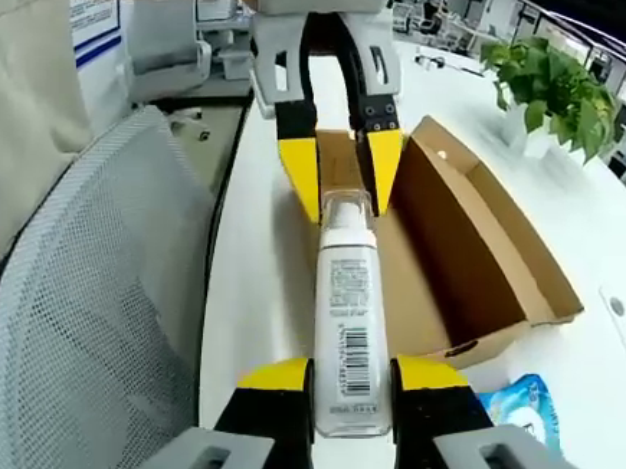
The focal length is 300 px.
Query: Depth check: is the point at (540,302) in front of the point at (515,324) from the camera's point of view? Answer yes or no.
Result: No
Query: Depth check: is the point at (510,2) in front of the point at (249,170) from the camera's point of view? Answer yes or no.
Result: No
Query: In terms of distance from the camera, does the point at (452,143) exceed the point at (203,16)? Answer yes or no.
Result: No
